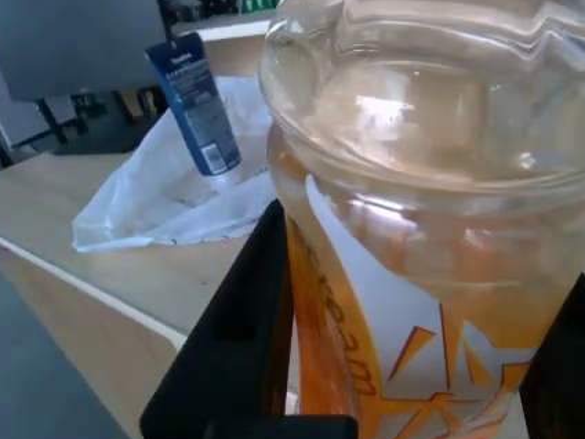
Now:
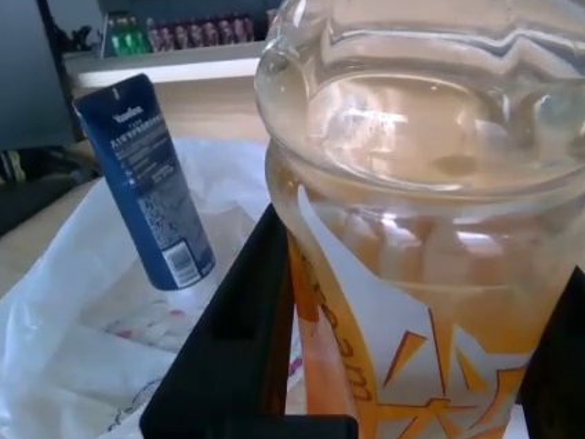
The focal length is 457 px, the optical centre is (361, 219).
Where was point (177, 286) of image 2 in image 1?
[212, 172]
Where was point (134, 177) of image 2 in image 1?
[181, 97]
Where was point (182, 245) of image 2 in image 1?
[214, 145]
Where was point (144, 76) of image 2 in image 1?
[195, 34]
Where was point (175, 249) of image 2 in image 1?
[209, 147]
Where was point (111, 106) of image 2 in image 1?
[170, 52]
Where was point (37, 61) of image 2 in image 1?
[157, 26]
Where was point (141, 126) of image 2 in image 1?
[189, 65]
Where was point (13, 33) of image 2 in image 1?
[143, 7]
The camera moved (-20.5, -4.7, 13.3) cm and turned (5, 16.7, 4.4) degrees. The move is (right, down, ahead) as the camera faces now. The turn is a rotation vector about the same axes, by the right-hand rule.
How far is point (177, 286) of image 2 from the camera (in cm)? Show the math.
Match in image 1: (212, 172)
Lens distortion: small
With the camera's turn undone = (212, 172) rotated by (-5, -16.7, -4.4) degrees = (43, 227)
Parallax in x = 43 - 177 = -134 px
Pixels from centre = 43 - 361 = -318 px
Depth = (focal length * move right - pixels from centre * move ahead) / parallax = (457 * (-20.5) - (-318) * 13.3) / (-134) = (-9368.5 - (-4229.4)) / (-134) = -5139.1 / (-134) = 38.4 cm
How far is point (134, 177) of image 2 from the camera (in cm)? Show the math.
Match in image 1: (181, 97)
Lens distortion: small
With the camera's turn undone = (181, 97) rotated by (-5, -16.7, -4.4) degrees = (-2, 143)
Parallax in x = -2 - 134 = -136 px
Pixels from centre = -2 - 361 = -363 px
Depth = (focal length * move right - pixels from centre * move ahead) / parallax = (457 * (-20.5) - (-363) * 13.3) / (-136) = (-9368.5 - (-4827.9)) / (-136) = -4540.6 / (-136) = 33.4 cm
